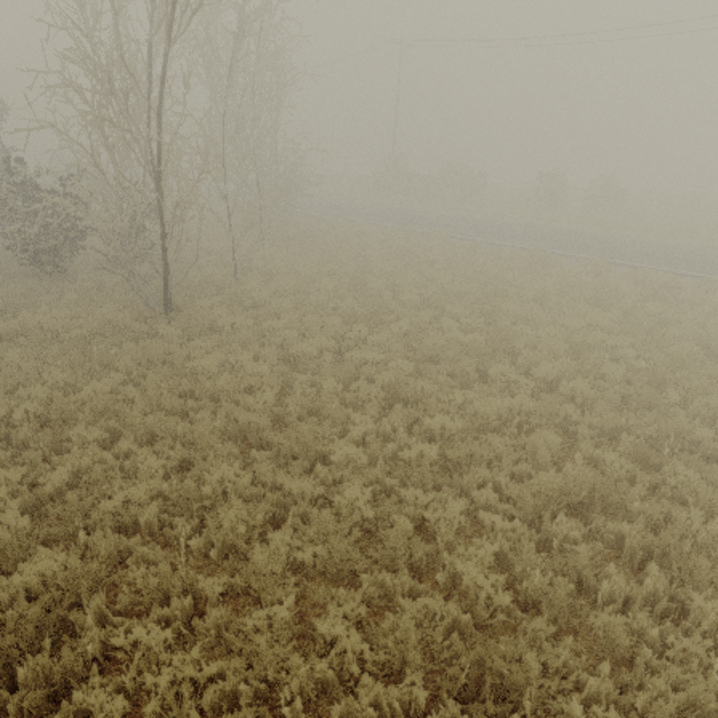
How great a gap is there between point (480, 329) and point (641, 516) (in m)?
7.18

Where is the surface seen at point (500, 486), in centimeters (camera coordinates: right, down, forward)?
(204, 187, 748)

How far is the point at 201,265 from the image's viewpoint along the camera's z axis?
64.7 feet

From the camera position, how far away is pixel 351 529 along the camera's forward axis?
22.0 feet

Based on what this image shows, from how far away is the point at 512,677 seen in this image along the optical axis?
437cm

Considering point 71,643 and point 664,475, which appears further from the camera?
point 664,475

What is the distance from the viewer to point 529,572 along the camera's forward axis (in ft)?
19.2

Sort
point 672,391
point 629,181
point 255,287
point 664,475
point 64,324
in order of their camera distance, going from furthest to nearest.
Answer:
point 629,181
point 255,287
point 64,324
point 672,391
point 664,475

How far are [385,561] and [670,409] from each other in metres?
6.63

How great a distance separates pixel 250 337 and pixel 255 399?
3386mm

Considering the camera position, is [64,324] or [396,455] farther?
[64,324]

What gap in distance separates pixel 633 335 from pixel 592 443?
18.6 feet

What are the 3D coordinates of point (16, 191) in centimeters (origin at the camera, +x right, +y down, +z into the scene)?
(-1133, -549, 1667)

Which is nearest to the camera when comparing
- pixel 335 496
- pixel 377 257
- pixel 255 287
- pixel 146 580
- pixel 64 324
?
pixel 146 580

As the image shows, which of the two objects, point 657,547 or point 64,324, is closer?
point 657,547

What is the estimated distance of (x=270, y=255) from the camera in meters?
22.3

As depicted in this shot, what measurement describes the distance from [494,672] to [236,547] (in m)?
3.32

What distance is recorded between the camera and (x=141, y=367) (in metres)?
10.4

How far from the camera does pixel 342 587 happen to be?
5.38m

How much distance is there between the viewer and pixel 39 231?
16.8 metres
